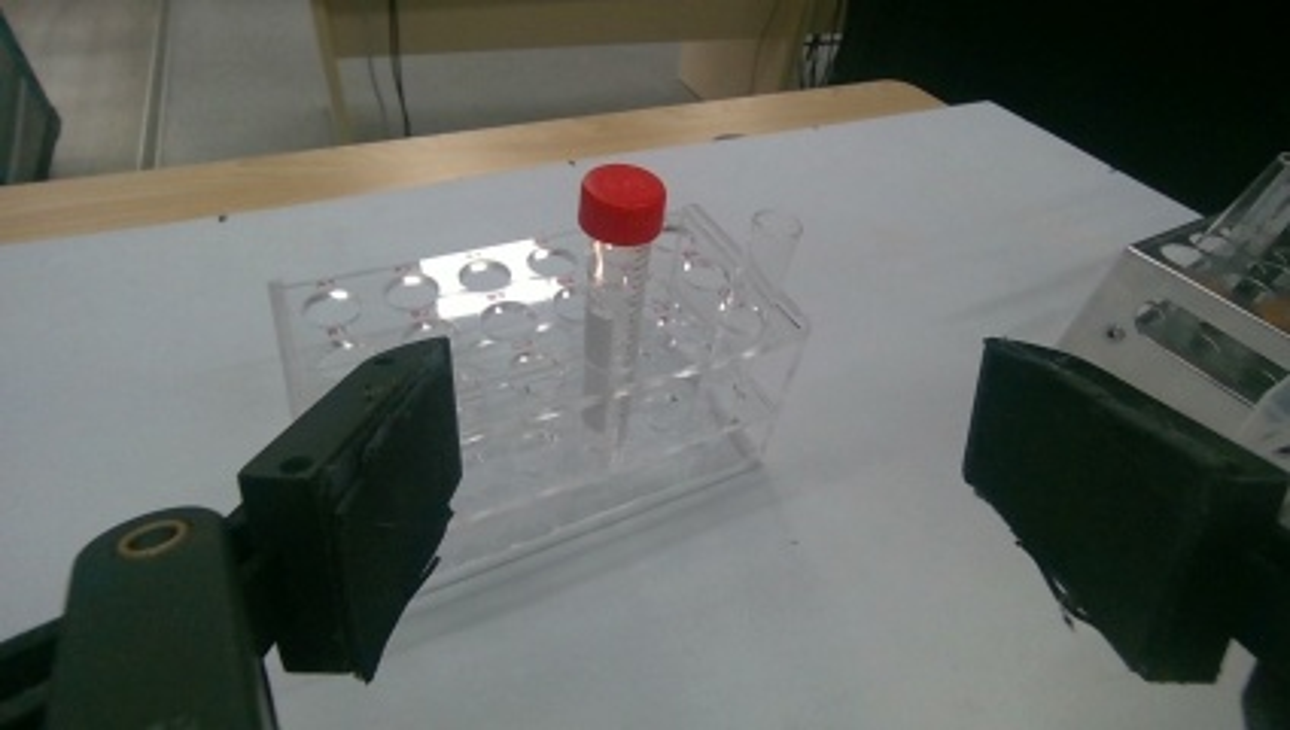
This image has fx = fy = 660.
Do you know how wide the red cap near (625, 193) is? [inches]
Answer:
Maybe 0.8in.
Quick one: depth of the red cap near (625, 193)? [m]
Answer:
The depth is 0.157m.
